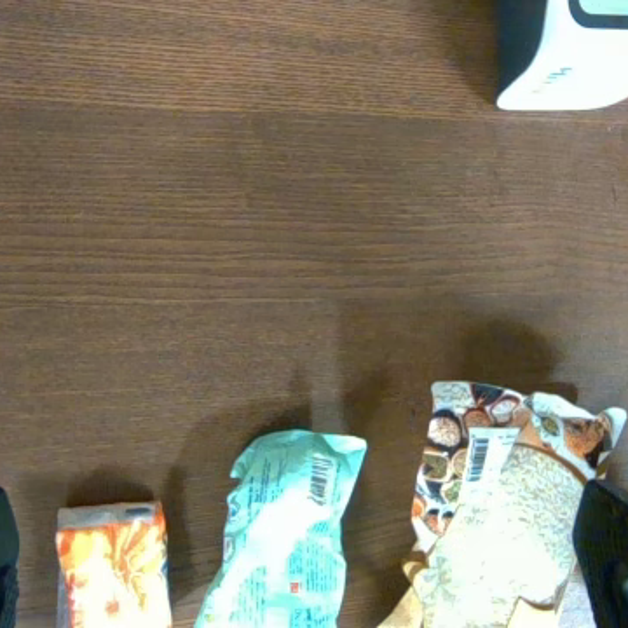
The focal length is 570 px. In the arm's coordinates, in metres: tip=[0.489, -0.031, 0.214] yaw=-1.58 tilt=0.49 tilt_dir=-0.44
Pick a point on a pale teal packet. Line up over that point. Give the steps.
Pale teal packet: at (276, 587)
Going straight down, the gripper lands at: (209, 370)
Offset right in the picture ≈ 0.032 m
Offset up in the picture ≈ -0.107 m
Picture right, in the arm's axes = (cos(yaw), sin(yaw)) = (cos(-1.58), sin(-1.58)) = (-0.009, -1.000)
Picture up, in the arm's axes = (-sin(yaw), cos(yaw)) = (1.000, -0.009)
Move = offset right · picture right + offset up · picture up = 0.032 · (-0.009, -1.000) + (-0.107) · (1.000, -0.009) = (-0.107, -0.031) m
Target = tip + move = (0.489, -0.031) + (-0.107, -0.031) = (0.382, -0.062) m
Distance to move = √((-0.107)² + (-0.031)²) = 0.111 m
Lined up before the move (within 0.02 m)? 0.111 ≥ 0.02, so no
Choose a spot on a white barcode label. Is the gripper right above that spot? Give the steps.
White barcode label: at (491, 438)
Going straight down, the gripper lands at: (209, 370)
Offset right in the picture ≈ 0.147 m
Offset up in the picture ≈ -0.034 m
Picture right, in the arm's axes = (cos(yaw), sin(yaw)) = (cos(-1.58), sin(-1.58)) = (-0.009, -1.000)
Picture up, in the arm's axes = (-sin(yaw), cos(yaw)) = (1.000, -0.009)
Move = offset right · picture right + offset up · picture up = 0.147 · (-0.009, -1.000) + (-0.034) · (1.000, -0.009) = (-0.035, -0.147) m
Target = tip + move = (0.489, -0.031) + (-0.035, -0.147) = (0.454, -0.178) m
Distance to move = √((-0.035)² + (-0.147)²) = 0.151 m
Lined up (within 0.02 m)? 0.151 ≥ 0.02, so no
